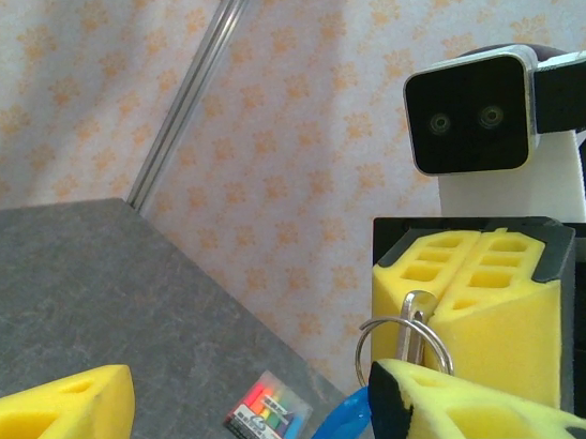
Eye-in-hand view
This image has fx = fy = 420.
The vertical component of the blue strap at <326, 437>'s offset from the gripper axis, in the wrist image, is 0.016 m down.
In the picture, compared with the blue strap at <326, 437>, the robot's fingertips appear higher.
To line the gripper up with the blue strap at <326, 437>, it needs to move 0.017 m right.
